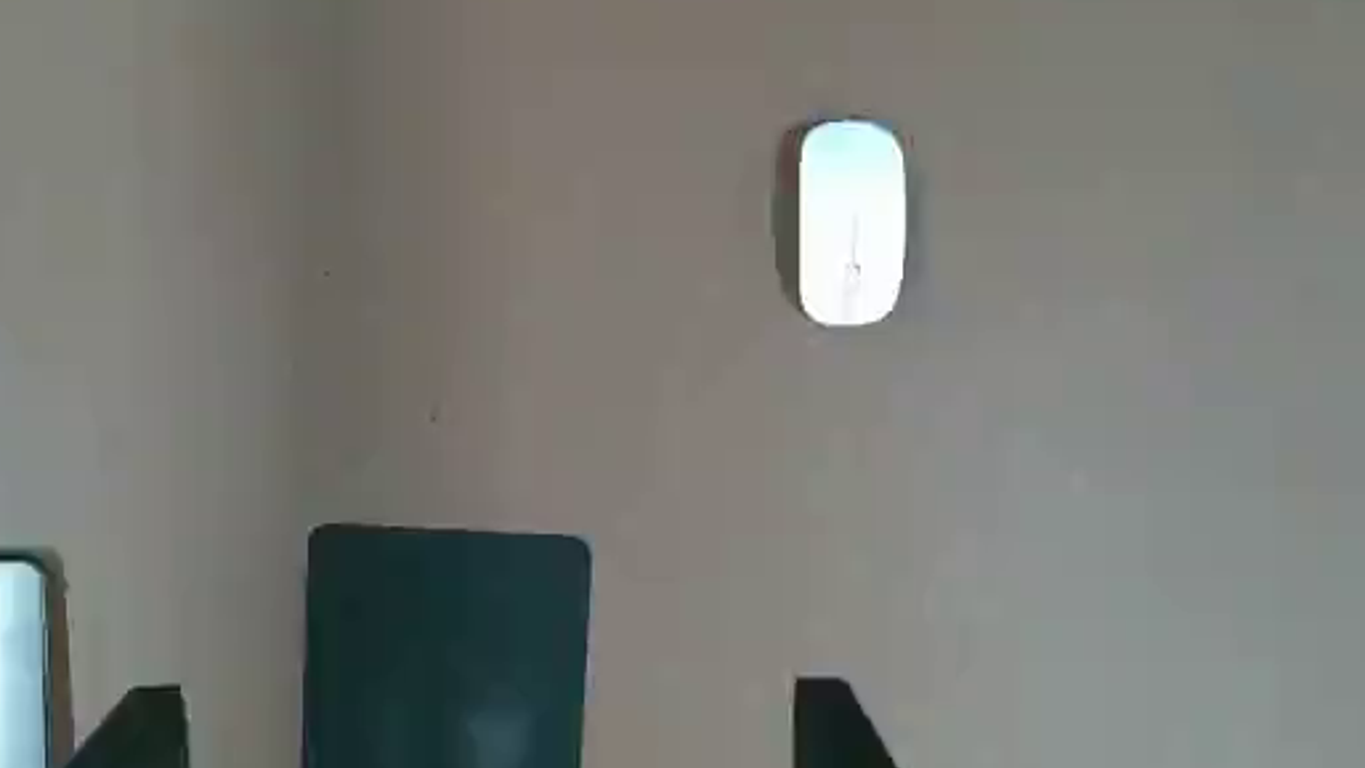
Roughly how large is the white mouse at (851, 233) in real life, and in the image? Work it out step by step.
Actual size ≈ 11.4 cm
Edges: (851, 120), (851, 325)
Size in pixels = 325 − 120 = 205 px
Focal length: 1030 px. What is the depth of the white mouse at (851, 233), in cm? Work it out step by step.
Distance = focal length × actual size / size in pixels = 1030 × 11.4 / 205 = 57.3 cm
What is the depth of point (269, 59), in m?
0.58
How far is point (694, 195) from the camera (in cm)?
58.4
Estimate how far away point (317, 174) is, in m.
0.59
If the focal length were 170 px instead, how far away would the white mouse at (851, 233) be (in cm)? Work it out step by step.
Distance = focal length × actual size / size in pixels = 170 × 11.4 / 205 = 9.5 cm
